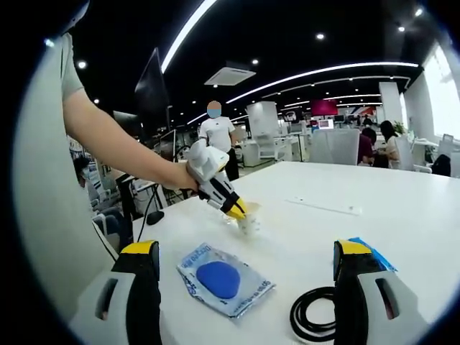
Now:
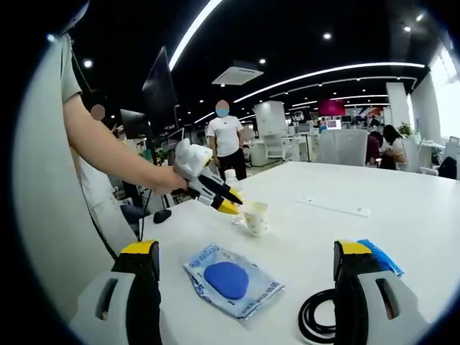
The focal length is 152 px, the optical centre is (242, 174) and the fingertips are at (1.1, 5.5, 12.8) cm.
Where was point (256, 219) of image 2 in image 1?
[247, 219]
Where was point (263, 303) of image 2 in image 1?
[254, 302]
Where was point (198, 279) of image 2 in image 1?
[191, 280]
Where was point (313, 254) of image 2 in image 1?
[306, 252]
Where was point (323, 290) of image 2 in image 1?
[315, 288]
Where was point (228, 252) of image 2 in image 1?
[220, 252]
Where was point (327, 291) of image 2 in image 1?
[319, 289]
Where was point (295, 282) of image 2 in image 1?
[287, 281]
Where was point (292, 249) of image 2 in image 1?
[284, 248]
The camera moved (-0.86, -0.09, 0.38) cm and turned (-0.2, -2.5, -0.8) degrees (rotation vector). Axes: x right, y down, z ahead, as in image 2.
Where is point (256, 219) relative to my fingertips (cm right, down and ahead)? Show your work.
In image 1: (247, 219)
Lens distortion: small
Corrected for the turn = (247, 219) rotated by (0.2, 2.5, 0.8) degrees = (253, 219)
Shift in x = 253 - 256 = -3 px, too small to triangulate
Depth ≈ 38.4 cm
Right of the camera ≈ 3.6 cm
Down from the camera ≈ 11.7 cm
Offset = (right, down, depth) - fingertips = (3.6, 11.7, 38.4) - (1.1, 5.5, 12.8) = (2.5, 6.2, 25.6) cm
Between the fingers? no
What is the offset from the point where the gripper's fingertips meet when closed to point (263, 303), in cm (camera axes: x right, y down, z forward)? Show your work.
In image 1: (254, 302)
Lens distortion: too large to triangulate
Depth ≈ 20.1 cm
Right of the camera ≈ 3.8 cm
Down from the camera ≈ 23.4 cm
Offset = (right, down, depth) - fingertips = (3.8, 23.4, 20.1) - (1.1, 5.5, 12.8) = (2.7, 17.9, 7.3) cm
Between the fingers? no
